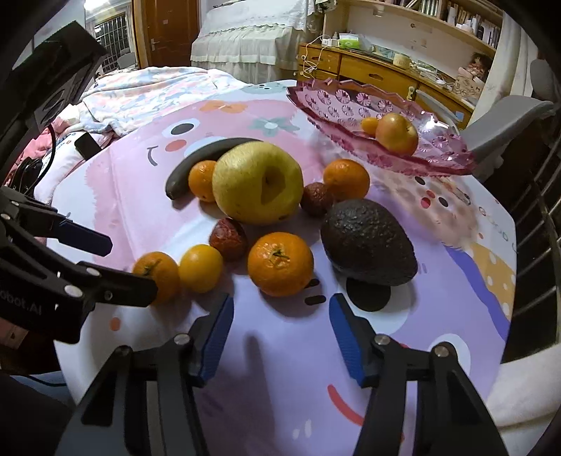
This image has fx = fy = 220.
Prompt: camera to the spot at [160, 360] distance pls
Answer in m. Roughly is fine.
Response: 0.06 m

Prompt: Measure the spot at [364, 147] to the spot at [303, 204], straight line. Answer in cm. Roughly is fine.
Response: 8 cm

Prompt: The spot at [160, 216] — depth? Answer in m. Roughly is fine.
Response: 0.19 m

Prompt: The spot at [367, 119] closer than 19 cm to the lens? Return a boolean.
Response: false

